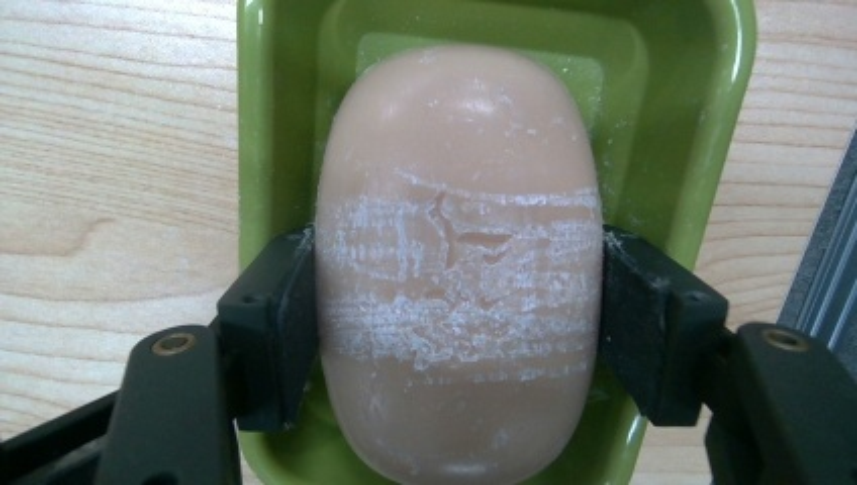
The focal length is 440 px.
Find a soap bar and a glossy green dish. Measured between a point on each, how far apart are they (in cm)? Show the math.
Soap bar: at (459, 209), depth ≈ 6.9 cm
Glossy green dish: at (649, 57), depth ≈ 9.7 cm
Difference across the image ≈ 5.7 cm
Depth difference = 9.7 - 6.9 = 2.8 cm
Total distance = sqrt(difference across the image^2 + depth difference^2) = sqrt(5.7^2 + 2.8^2) = 6.4 cm
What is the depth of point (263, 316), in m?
0.064
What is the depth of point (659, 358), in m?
0.069
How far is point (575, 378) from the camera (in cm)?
7.7
